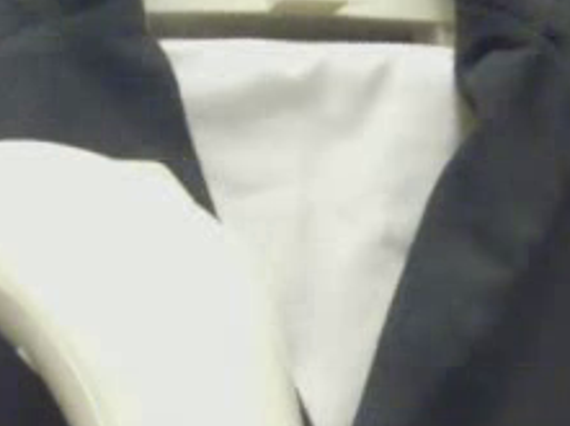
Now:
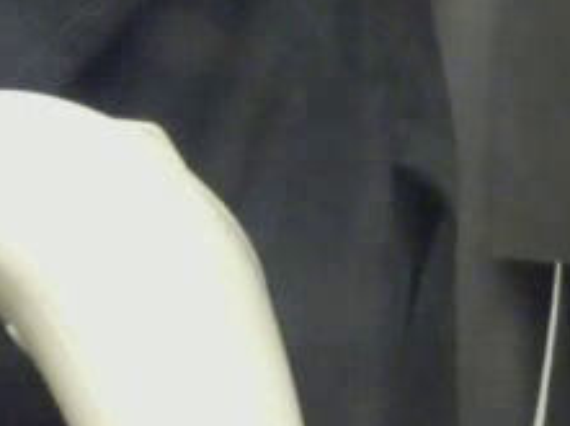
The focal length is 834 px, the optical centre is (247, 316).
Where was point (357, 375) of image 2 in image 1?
out of view
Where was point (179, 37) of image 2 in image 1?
out of view
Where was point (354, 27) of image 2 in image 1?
out of view
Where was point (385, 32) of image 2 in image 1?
out of view
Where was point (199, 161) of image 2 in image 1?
out of view
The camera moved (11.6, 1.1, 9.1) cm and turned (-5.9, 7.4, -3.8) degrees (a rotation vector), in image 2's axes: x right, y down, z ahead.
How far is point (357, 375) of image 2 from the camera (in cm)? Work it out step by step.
Same point in image 1: out of view, so can't triangulate
Depth ≈ 24.9 cm
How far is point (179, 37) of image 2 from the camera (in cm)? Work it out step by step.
Same point in image 1: out of view, so can't triangulate
Depth ≈ 21.8 cm
